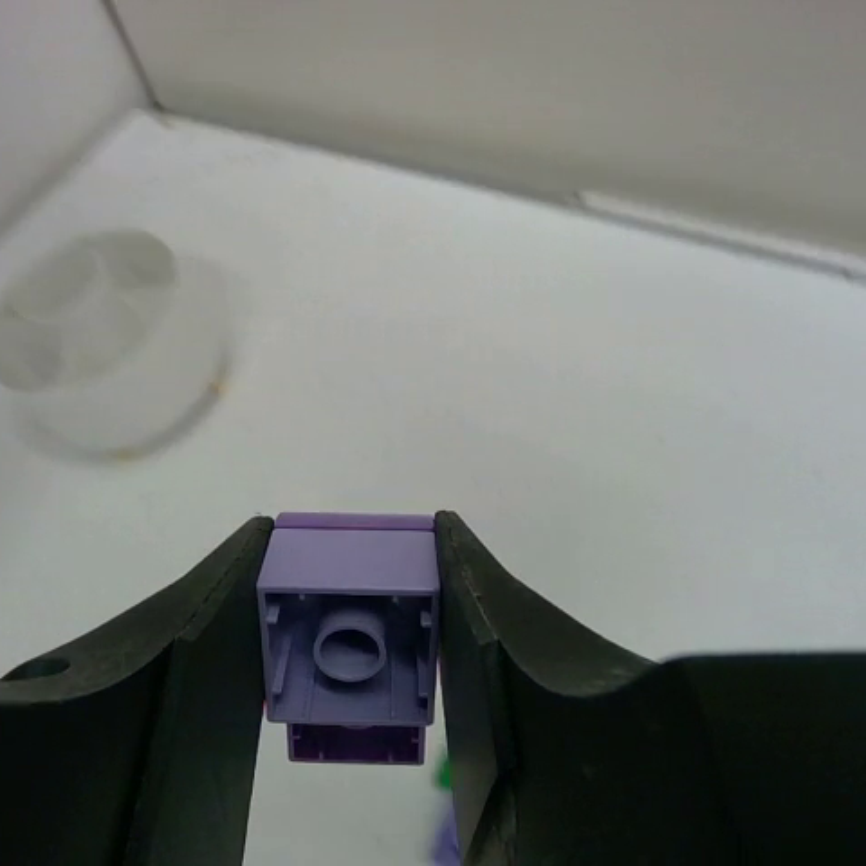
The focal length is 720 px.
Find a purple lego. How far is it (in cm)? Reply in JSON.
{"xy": [347, 587], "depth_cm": 12.4}
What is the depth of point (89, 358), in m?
0.469
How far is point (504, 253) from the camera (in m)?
0.546
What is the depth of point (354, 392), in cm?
50.8
